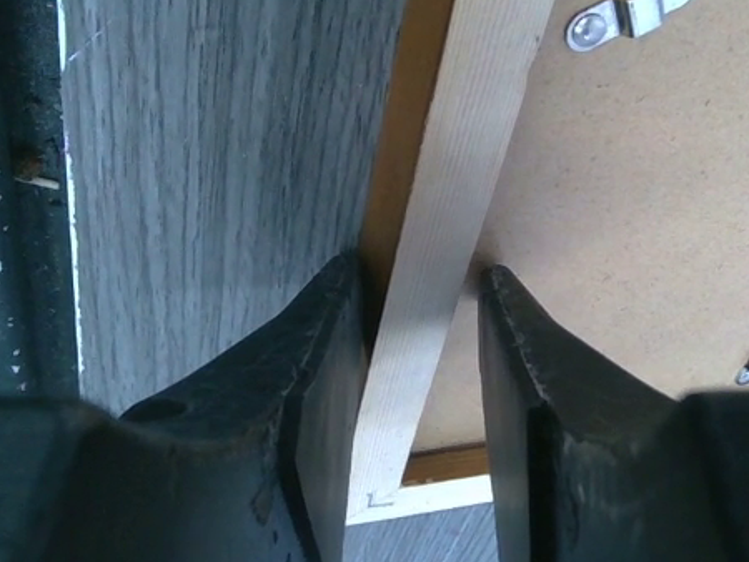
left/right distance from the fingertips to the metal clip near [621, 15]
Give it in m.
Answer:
right: 0.03 m
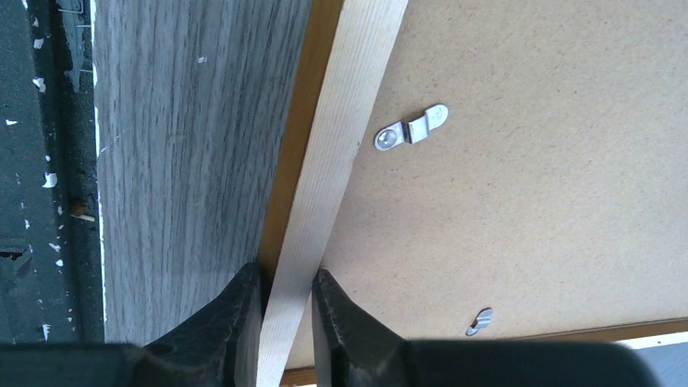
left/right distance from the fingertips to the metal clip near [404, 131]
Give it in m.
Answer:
right: 0.04 m
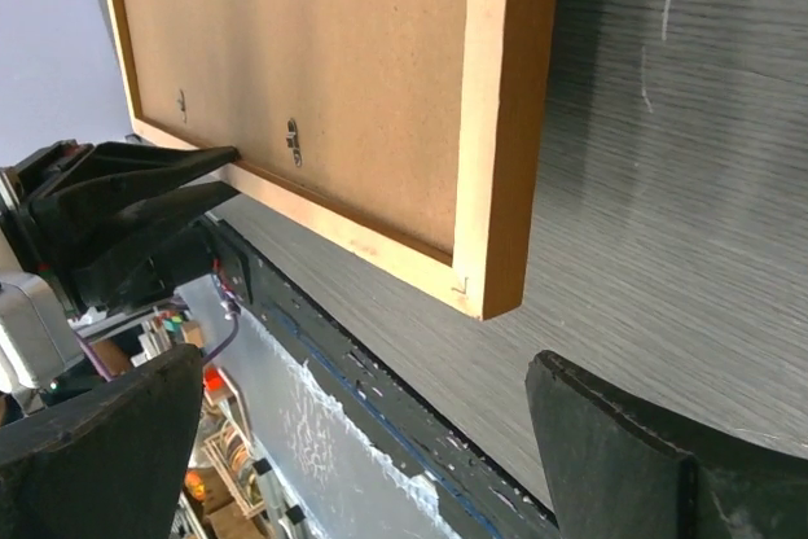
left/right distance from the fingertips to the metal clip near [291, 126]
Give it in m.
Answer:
left: 0.04 m
